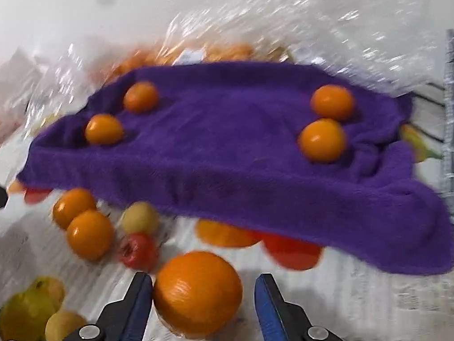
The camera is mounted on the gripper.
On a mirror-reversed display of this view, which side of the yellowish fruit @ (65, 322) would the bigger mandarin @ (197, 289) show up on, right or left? left
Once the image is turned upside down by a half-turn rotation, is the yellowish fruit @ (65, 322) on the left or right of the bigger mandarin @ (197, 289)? right
